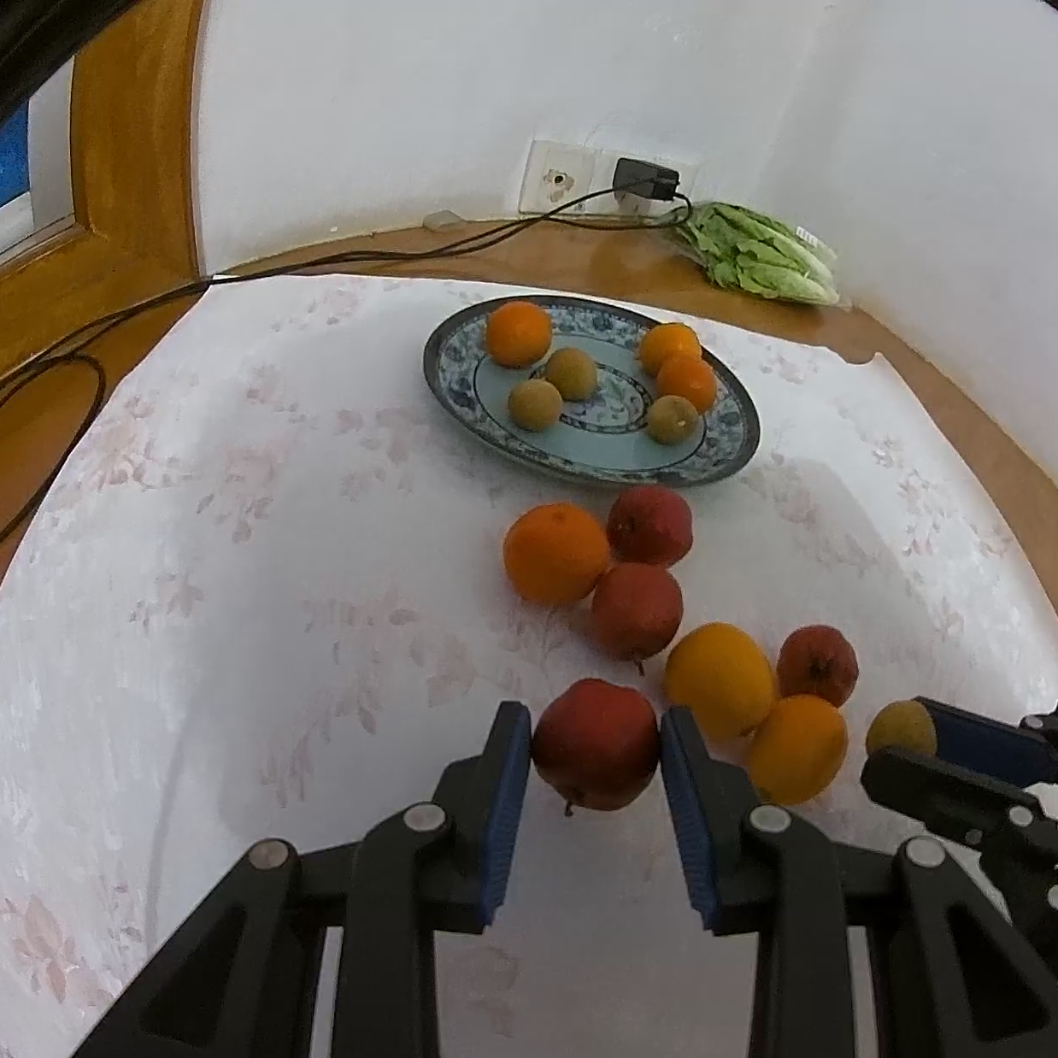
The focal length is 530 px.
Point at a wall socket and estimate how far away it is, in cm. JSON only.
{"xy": [561, 180], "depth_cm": 44.9}
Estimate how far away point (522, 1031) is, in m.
0.102
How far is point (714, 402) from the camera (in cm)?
28.0
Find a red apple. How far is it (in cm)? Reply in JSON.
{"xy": [597, 757], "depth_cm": 11.0}
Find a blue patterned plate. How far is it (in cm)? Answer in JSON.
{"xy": [732, 445], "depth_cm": 25.2}
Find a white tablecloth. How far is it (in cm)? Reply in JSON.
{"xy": [228, 556], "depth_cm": 16.0}
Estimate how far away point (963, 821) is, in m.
0.098
